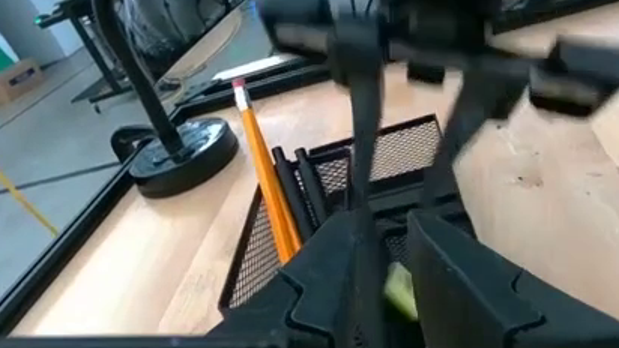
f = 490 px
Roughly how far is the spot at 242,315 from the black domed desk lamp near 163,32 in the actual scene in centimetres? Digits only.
40.2
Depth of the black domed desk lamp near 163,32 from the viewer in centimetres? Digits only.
42.2
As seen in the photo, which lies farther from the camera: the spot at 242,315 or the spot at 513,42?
spot at 513,42
